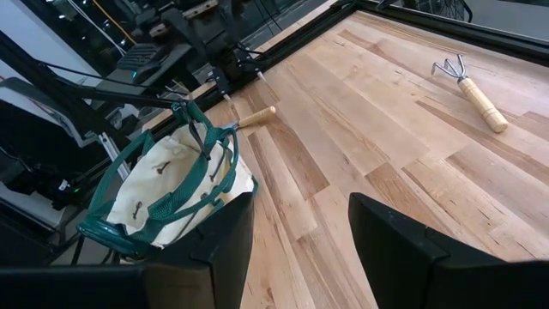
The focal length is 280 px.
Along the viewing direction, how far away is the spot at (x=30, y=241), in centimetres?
~251.6 cm
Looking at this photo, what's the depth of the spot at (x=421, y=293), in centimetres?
~6.2 cm
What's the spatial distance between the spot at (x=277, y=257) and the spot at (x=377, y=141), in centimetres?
~22.1 cm
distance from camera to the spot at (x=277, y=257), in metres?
~0.366 m
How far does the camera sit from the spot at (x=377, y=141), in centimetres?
~41.3 cm
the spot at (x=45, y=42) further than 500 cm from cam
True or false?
False
